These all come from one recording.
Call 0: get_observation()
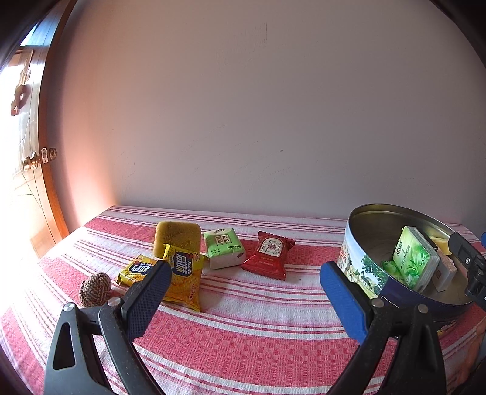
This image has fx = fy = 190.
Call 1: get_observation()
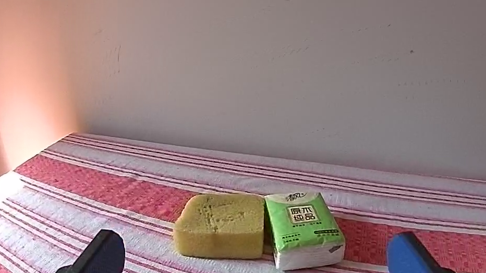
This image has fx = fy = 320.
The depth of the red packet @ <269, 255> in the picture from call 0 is 234 mm.
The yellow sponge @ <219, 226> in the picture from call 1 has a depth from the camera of 227 mm.
